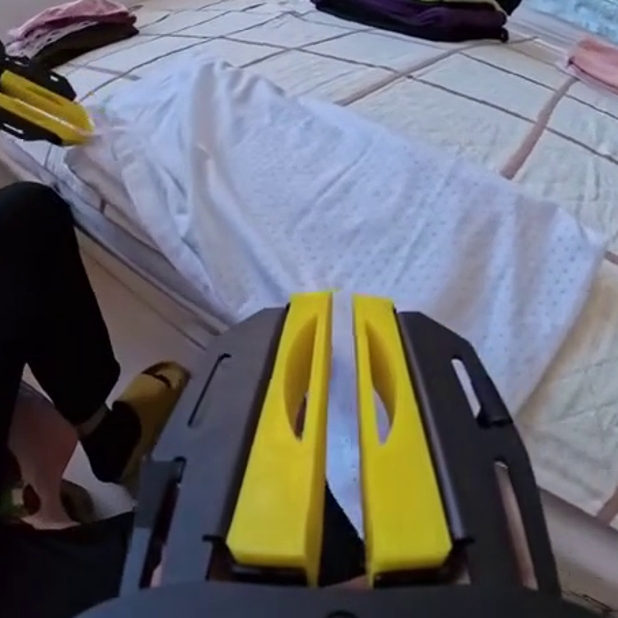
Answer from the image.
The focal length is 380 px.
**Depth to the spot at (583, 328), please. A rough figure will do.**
18 cm

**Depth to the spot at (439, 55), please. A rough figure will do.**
46 cm

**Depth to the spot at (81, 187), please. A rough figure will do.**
39 cm

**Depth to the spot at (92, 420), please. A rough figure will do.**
54 cm

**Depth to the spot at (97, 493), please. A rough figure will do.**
61 cm

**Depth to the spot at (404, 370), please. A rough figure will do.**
9 cm

